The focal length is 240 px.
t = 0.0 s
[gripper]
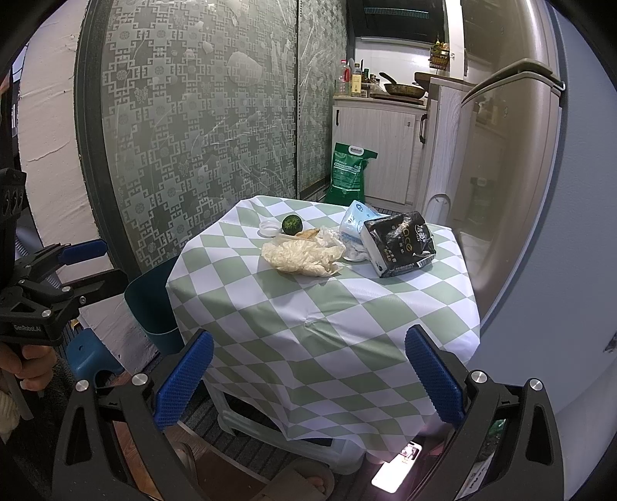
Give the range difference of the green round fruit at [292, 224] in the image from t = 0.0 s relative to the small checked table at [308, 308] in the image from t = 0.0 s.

About 4.0 inches.

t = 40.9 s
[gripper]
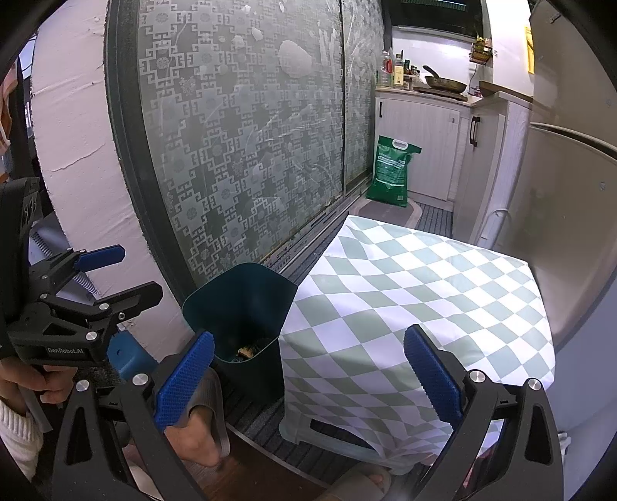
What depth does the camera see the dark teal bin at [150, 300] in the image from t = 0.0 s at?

About 19.4 inches.

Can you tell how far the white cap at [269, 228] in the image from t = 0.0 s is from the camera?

I'd say 12.4 inches.

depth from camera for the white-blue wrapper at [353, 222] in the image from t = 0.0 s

Its depth is about 9.6 inches.

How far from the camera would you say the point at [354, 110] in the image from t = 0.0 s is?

49.1 inches from the camera.

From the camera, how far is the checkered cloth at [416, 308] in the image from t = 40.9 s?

I'd estimate 8.6 inches.

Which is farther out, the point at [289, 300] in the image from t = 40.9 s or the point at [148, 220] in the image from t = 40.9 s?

My answer is the point at [289, 300] in the image from t = 40.9 s.

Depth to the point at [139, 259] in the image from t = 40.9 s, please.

14.4 inches.

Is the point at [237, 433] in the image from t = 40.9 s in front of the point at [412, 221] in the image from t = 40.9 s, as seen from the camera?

Yes.

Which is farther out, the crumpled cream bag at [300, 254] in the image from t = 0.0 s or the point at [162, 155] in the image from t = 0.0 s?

The point at [162, 155] in the image from t = 0.0 s.

